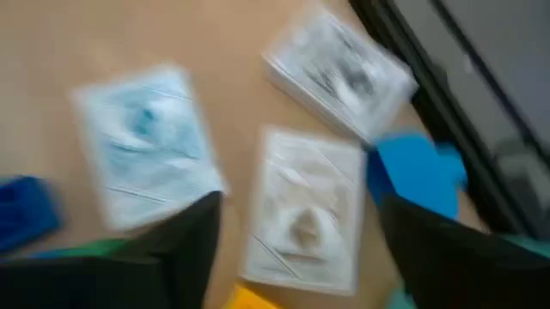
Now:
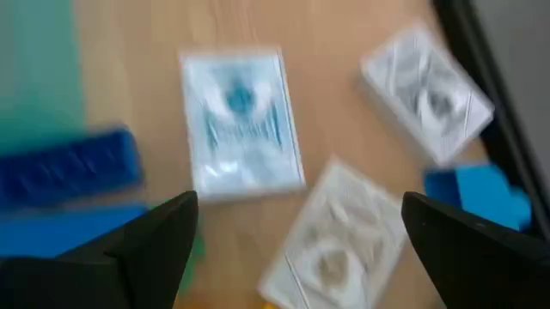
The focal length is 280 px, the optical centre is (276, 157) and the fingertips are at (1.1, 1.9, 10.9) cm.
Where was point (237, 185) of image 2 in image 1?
[156, 207]
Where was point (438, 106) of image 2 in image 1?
[359, 84]
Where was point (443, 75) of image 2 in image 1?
[356, 51]
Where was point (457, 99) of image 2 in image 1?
[376, 74]
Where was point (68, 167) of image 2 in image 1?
out of view
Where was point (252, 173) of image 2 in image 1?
[170, 192]
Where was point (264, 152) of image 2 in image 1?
[181, 168]
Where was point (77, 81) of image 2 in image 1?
out of view
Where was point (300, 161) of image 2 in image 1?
[221, 168]
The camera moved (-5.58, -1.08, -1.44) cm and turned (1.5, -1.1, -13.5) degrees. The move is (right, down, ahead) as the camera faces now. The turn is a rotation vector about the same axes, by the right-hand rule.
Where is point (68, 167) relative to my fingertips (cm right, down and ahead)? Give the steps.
In image 1: out of view, so can't triangulate
Estimated depth ≈ 15.3 cm
Right of the camera = (x - centre x) * depth / focal length = (68 - 276) * 15.3 / 280 = -11.4 cm
Down from the camera = (y - centre y) * depth / focal length = (167 - 157) * 15.3 / 280 = 0.5 cm
Offset = (right, down, depth) - fingertips = (-11.4, 0.5, 15.3) - (1.1, 1.9, 10.9) = (-12.5, -1.4, 4.4) cm
Would closing now pinch that exact spot? no
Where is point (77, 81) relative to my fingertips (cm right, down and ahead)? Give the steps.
In image 1: out of view, so can't triangulate
Estimated depth ≈ 18.0 cm
Right of the camera ≈ -12.9 cm
Down from the camera ≈ -5.0 cm
Offset = (right, down, depth) - fingertips = (-12.9, -5.0, 18.0) - (1.1, 1.9, 10.9) = (-14.0, -6.9, 7.1) cm
Would closing now pinch that exact spot? no
